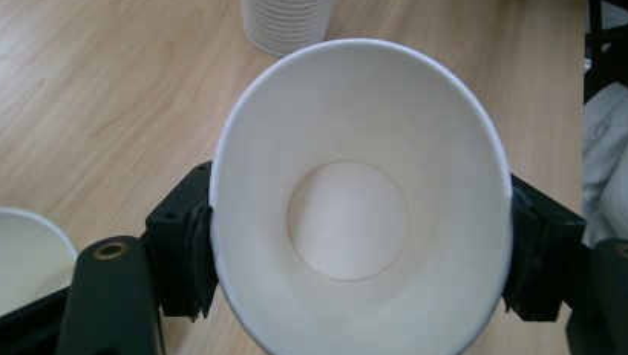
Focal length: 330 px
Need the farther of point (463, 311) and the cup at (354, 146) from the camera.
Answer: The farther one is the cup at (354, 146).
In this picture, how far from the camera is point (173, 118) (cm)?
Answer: The camera is 23.9 centimeters from point (173, 118).
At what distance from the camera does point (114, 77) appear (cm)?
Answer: 24.6 centimeters.
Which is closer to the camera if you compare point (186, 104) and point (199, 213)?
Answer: Point (199, 213) is closest.
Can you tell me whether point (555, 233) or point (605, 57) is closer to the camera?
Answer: Point (555, 233) sits closer.
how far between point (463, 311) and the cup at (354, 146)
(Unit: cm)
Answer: About 7.0 centimeters apart.
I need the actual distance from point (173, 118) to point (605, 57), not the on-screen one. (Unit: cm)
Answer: About 45.5 centimeters apart.
